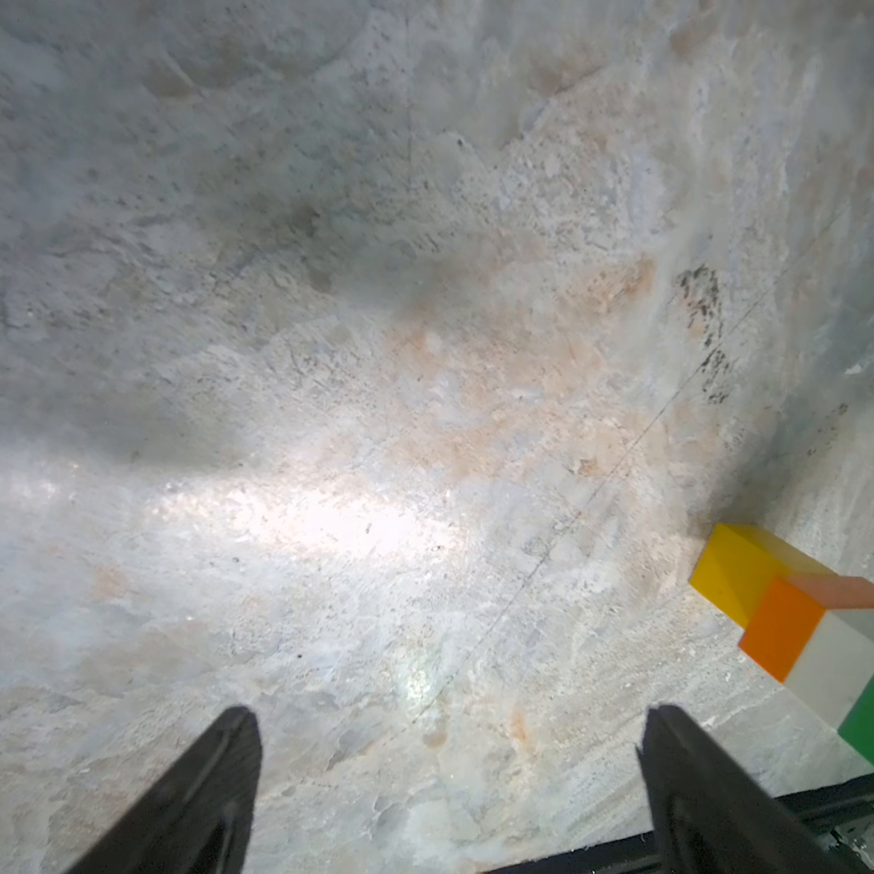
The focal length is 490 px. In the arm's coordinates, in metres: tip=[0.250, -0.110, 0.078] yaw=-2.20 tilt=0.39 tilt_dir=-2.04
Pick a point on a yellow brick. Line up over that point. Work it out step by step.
Yellow brick: pixel (748, 556)
Going straight down, the gripper lands at: (367, 528)
Error right in the image ≈ 0.157 m
Error up in the image ≈ -0.039 m
Image right, in the arm's axes = (cos(yaw), sin(yaw)) = (cos(-2.20), sin(-2.20)) = (-0.589, -0.808)
Image up, in the arm's axes = (-sin(yaw), cos(yaw)) = (0.808, -0.589)
Move = error right · image right + error up · image up = 0.157 · (-0.589, -0.808) + (-0.039) · (0.808, -0.589) = (-0.124, -0.104) m
Goal = tip + move = (0.250, -0.110) + (-0.124, -0.104) = (0.126, -0.214) m
Distance to move = √((-0.124)² + (-0.104)²) = 0.162 m
Lined up before moving (within 0.02 m)? 0.162 ≥ 0.02, so no
